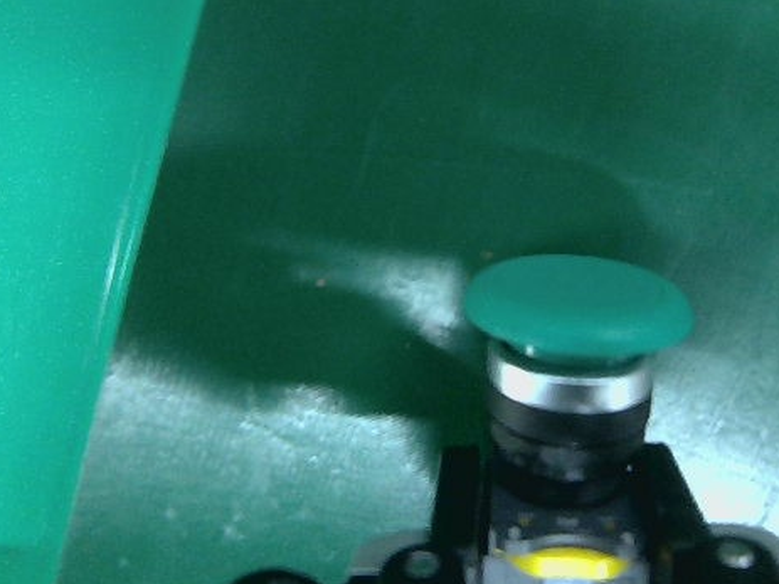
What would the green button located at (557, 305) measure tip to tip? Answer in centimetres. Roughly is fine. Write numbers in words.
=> four centimetres
